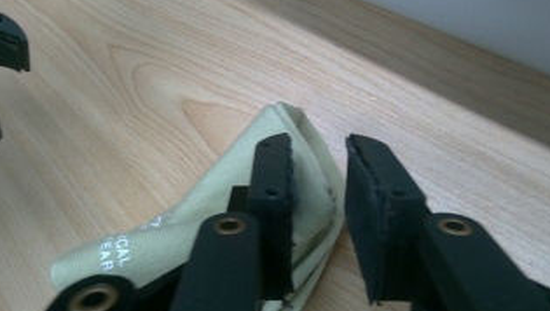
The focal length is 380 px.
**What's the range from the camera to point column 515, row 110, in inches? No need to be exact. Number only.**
5

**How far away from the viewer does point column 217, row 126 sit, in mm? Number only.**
171

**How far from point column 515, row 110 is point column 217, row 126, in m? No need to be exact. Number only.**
0.12

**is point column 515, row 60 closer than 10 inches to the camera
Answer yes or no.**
yes

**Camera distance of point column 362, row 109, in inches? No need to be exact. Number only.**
6

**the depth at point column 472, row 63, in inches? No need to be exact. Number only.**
6

